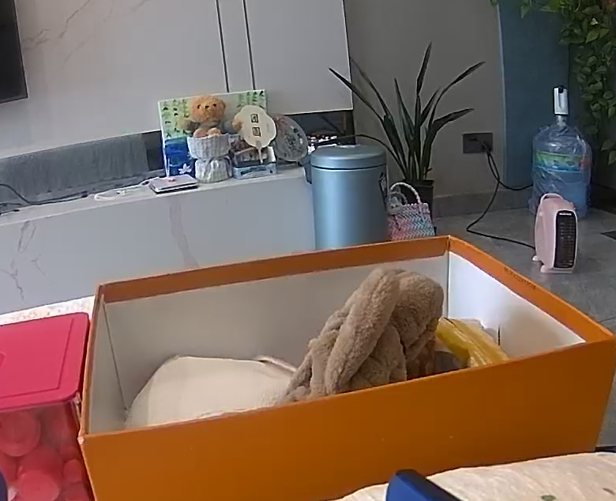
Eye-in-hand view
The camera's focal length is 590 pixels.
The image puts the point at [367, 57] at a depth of 223cm.
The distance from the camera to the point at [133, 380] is 43cm.
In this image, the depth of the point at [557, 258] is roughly 185cm.
